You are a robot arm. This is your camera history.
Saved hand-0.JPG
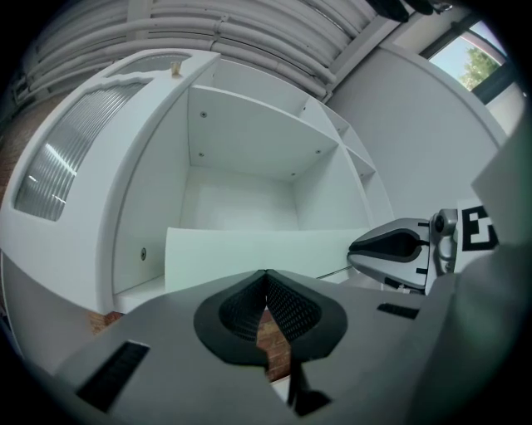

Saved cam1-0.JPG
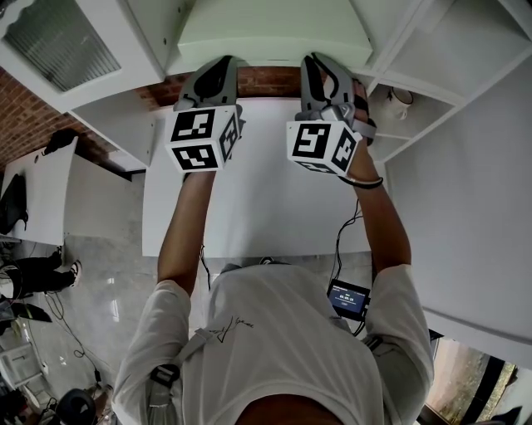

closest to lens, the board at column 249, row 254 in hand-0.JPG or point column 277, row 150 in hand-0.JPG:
the board at column 249, row 254 in hand-0.JPG
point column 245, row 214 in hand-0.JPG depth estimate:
38.1 centimetres
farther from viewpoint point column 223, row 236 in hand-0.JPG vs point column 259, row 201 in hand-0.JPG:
point column 259, row 201 in hand-0.JPG
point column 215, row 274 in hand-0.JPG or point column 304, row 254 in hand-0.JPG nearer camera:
point column 215, row 274 in hand-0.JPG
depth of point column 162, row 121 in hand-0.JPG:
11.1 centimetres
